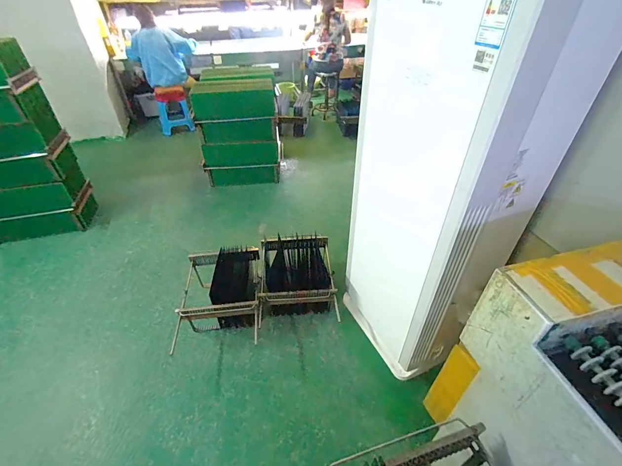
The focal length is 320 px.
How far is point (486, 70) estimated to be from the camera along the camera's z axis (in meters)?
0.731

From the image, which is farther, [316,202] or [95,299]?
[316,202]

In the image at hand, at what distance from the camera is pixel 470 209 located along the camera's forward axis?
0.958 metres

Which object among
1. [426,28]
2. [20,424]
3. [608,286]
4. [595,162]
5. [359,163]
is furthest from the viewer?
[20,424]

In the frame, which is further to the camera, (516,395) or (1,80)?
(1,80)

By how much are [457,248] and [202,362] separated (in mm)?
1406

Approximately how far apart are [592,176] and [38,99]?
3.009m

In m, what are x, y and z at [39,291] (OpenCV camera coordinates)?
(-1.863, 0.401, 2.172)

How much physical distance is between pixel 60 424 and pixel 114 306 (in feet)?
2.226

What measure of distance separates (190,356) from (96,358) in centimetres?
58.2

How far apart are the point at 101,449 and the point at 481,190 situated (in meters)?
1.876

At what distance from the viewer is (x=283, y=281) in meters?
1.872

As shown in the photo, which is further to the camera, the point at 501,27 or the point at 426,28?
the point at 426,28

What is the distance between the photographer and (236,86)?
2654 millimetres

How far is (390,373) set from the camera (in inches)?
66.07

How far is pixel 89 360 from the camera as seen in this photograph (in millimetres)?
1795

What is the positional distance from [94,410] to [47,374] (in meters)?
0.429

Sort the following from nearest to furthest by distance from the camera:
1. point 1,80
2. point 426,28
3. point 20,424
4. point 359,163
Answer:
point 426,28
point 359,163
point 20,424
point 1,80

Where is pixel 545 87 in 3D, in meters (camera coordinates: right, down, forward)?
(0.544, -0.338, 0.736)

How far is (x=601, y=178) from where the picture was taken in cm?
101.4

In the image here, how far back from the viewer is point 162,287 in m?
2.083

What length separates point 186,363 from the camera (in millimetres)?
1681

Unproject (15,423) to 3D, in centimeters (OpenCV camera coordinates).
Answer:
(-144.8, 93.3, 154.9)
